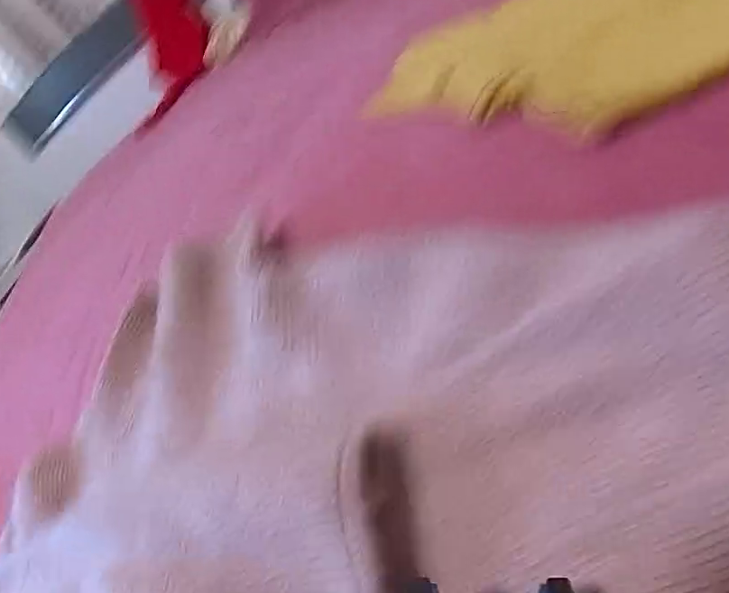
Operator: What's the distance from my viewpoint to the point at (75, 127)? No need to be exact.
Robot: I'd say 178 centimetres.
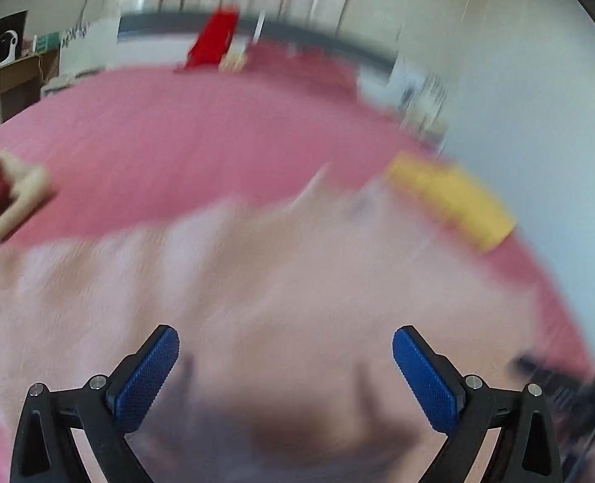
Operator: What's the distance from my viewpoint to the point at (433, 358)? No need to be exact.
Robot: I'd say 7 centimetres.
